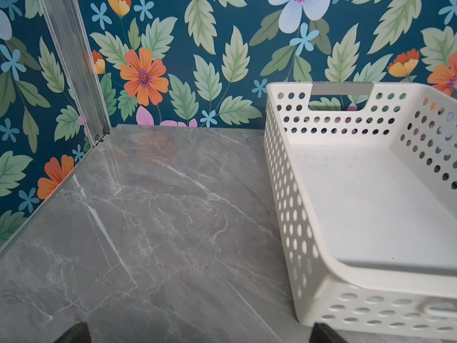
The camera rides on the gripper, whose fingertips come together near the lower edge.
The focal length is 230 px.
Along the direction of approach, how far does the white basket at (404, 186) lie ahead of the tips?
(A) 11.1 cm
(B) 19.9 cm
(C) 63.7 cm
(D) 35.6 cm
B
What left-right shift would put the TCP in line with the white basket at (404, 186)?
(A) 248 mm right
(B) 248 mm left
A
